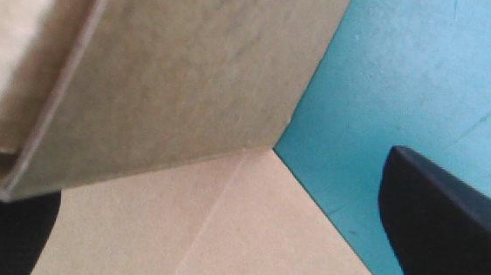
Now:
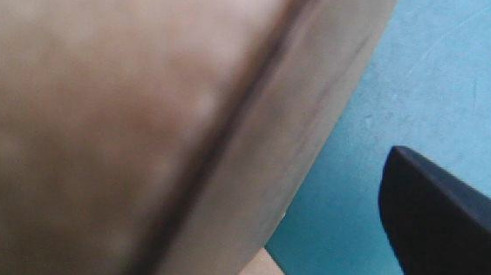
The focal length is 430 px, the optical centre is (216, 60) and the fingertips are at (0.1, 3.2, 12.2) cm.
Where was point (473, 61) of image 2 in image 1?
out of view
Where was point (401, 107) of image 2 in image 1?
[387, 23]
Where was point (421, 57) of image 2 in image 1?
out of view
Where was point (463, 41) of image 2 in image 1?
out of view
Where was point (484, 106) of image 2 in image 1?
[464, 18]
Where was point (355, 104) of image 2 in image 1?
[346, 22]
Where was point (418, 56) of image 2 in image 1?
out of view
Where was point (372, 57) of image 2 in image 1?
out of view
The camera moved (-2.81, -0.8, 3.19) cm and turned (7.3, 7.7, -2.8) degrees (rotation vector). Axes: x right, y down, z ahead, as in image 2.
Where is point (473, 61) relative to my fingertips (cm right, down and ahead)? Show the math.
Same point in image 1: out of view, so can't triangulate
Depth ≈ 19.6 cm
Right of the camera = (x - centre x) · depth / focal length = (473 - 216) · 19.6 / 430 = 11.7 cm
Down from the camera = (y - centre y) · depth / focal length = (61 - 60) · 19.6 / 430 = 0.0 cm
From the fingertips = (right, down, depth) - fingertips = (11.7, 0.0, 19.6) - (0.1, 3.2, 12.2) = (11.6, -3.2, 7.4) cm
Between the fingers? no
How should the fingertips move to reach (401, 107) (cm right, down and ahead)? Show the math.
Same point in image 1: (387, 23)
Lens distortion: small
With the camera's turn undone = (387, 23) rotated by (-7.3, -7.7, 2.8) degrees = (323, 85)
Shift in x = 323 - 401 = -78 px
Pixels from centre = 323 - 216 = 107 px
Depth = (focal length · move right - pixels from centre · move ahead) / shift = (430 · (-2.81) - 107 · 3.19) / (-78) = (-1208.3 - 341.33) / (-78) = -1549.63 / (-78) = 19.9 cm
Right of the camera = (x - centre x) · depth / focal length = (401 - 216) · 19.9 / 430 = 8.6 cm
Down from the camera = (y - centre y) · depth / focal length = (107 - 60) · 19.9 / 430 = 2.2 cm
From the fingertips = (right, down, depth) - fingertips = (8.6, 2.2, 19.9) - (0.1, 3.2, 12.2) = (8.5, -1.0, 7.7) cm
Between the fingers? no
